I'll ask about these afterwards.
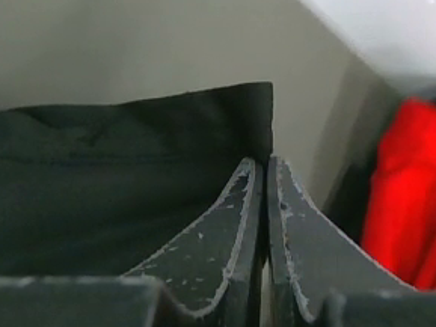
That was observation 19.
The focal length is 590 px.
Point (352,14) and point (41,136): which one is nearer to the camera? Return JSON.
{"estimate": "point (41,136)"}
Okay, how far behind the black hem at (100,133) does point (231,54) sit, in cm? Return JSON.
{"estimate_cm": 4.7}
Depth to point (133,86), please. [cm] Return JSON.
{"estimate_cm": 23.9}
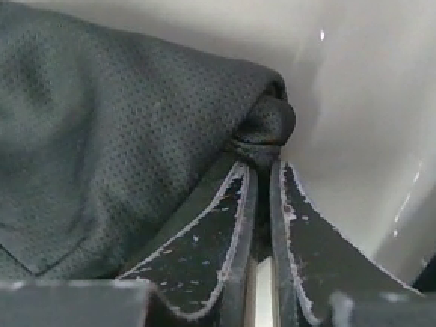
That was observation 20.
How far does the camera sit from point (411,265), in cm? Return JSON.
{"estimate_cm": 15.7}
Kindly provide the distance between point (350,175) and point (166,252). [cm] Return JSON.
{"estimate_cm": 7.2}
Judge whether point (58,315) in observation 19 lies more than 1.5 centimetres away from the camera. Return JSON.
{"estimate": true}
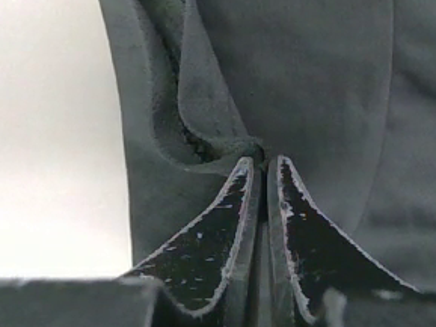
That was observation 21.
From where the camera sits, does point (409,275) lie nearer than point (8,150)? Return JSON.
{"estimate": false}
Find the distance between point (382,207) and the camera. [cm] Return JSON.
{"estimate_cm": 20.7}
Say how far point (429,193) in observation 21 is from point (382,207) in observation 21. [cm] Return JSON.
{"estimate_cm": 1.7}
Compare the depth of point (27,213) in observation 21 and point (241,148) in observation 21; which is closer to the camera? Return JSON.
{"estimate": "point (241,148) in observation 21"}
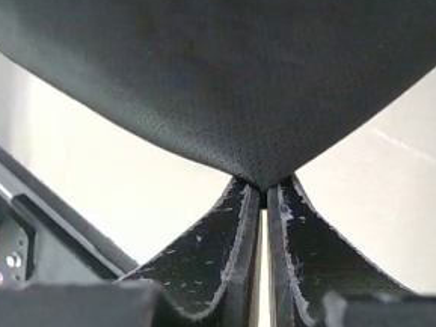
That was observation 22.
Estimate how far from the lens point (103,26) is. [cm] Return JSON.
{"estimate_cm": 17.4}
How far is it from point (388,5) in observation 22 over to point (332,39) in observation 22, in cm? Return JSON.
{"estimate_cm": 2.6}
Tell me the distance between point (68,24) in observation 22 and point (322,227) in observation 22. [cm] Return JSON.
{"estimate_cm": 11.3}
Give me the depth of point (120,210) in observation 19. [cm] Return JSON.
{"estimate_cm": 21.6}
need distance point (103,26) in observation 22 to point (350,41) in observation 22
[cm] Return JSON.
{"estimate_cm": 7.2}
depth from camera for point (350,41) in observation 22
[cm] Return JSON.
{"estimate_cm": 15.9}
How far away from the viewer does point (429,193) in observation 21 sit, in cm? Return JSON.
{"estimate_cm": 20.5}
